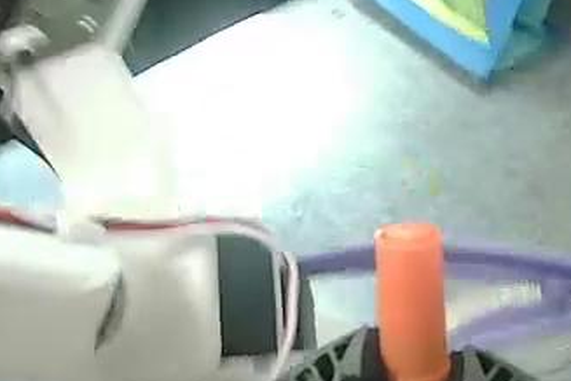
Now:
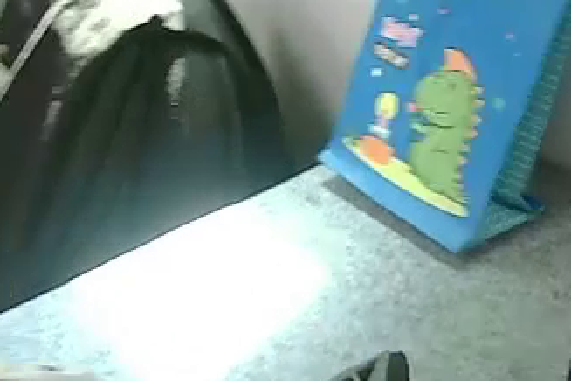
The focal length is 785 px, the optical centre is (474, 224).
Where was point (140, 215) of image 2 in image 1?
[161, 18]
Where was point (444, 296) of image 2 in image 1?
[467, 119]
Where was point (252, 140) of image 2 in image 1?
out of view
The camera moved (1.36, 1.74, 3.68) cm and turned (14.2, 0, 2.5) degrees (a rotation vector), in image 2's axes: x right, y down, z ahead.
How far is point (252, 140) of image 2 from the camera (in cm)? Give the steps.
Same point in image 1: out of view, so can't triangulate
Depth by eye ≈ 80.3 cm
